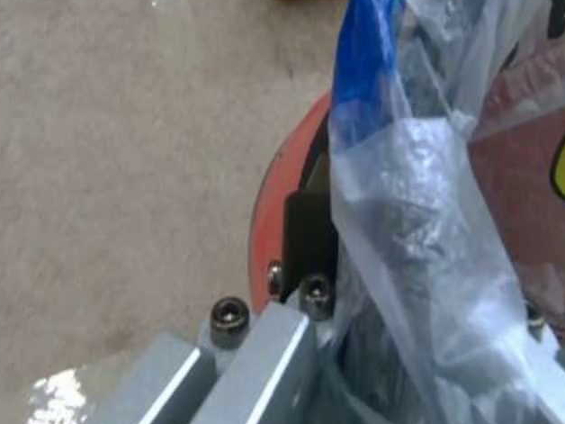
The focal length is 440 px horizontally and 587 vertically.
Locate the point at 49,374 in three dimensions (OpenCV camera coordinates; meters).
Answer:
(-0.208, 0.108, 0.406)

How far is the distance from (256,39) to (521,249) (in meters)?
0.40

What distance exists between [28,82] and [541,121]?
46.6 centimetres

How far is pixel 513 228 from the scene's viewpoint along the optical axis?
164mm

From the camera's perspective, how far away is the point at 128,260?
1.437ft

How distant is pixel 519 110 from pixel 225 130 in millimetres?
375

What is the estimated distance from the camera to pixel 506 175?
154 millimetres

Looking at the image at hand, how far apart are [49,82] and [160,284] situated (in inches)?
7.61

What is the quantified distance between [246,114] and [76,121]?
17.5cm

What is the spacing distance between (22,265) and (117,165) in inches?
4.28

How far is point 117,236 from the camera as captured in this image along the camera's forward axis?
440 mm

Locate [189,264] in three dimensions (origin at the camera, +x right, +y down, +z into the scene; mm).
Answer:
(-93, 39, 451)

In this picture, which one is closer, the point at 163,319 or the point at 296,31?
the point at 163,319

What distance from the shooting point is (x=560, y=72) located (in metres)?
0.13

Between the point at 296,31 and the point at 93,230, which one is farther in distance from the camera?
the point at 296,31

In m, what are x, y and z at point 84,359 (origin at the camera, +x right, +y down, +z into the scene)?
(-0.181, 0.100, 0.414)

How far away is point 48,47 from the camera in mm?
458

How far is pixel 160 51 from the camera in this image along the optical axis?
1.589ft

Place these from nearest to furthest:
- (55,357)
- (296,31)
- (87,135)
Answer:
(55,357), (87,135), (296,31)

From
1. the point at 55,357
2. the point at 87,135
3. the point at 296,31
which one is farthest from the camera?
the point at 296,31

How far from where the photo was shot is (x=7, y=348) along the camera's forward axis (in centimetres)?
40.3

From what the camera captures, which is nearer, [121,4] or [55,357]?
[55,357]

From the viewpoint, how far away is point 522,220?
6.32 inches
